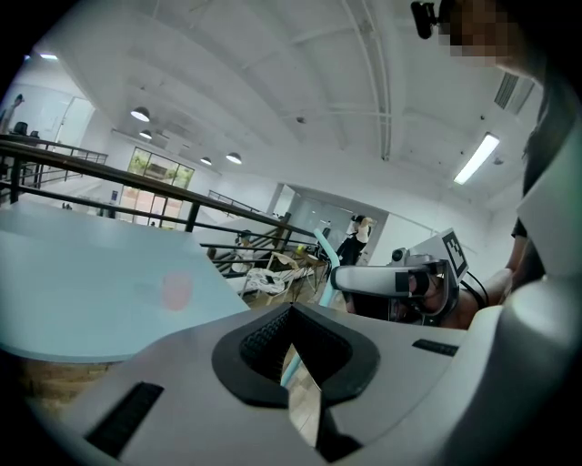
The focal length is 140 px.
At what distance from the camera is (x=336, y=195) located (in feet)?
11.171

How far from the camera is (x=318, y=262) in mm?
1846

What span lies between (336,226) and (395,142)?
10.954 ft

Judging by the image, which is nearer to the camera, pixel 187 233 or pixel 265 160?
pixel 187 233

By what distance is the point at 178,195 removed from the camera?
2.687 ft

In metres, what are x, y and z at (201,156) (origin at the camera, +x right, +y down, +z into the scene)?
(-4.137, -3.708, 5.361)

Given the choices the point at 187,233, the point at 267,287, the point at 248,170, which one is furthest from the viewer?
the point at 248,170

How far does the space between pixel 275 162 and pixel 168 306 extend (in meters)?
5.179

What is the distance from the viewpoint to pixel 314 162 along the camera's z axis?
12.600 feet

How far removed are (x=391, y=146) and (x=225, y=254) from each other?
171.56 inches

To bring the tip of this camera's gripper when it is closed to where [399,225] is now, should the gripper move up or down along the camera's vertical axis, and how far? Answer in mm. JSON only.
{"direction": "up", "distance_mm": 250}

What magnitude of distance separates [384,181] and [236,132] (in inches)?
193.95

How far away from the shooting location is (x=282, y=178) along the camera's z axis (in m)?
4.433

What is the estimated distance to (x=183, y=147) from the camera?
4.587 meters

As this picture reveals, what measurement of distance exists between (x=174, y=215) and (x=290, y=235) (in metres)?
7.738

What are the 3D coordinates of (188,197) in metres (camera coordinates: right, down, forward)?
(-0.747, -0.278, 0.877)

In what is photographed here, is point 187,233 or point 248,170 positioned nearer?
point 187,233

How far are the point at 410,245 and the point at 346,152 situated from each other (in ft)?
9.333

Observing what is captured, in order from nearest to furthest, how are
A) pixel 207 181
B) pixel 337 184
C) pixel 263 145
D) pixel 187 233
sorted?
pixel 187 233
pixel 337 184
pixel 263 145
pixel 207 181

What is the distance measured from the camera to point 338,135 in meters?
2.861

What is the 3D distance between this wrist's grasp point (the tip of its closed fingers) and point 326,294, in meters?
0.047

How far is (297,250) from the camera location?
2.031 meters

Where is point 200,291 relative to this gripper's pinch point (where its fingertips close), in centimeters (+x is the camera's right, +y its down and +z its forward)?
(-32.3, 15.2, 31.2)

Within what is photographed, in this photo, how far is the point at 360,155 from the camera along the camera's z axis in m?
3.095

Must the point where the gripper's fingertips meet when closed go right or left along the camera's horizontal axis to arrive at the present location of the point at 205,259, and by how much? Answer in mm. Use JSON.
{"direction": "left", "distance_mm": 440}

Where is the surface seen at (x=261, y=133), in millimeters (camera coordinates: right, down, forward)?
(-914, -3379, 3953)

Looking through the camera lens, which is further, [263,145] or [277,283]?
[263,145]
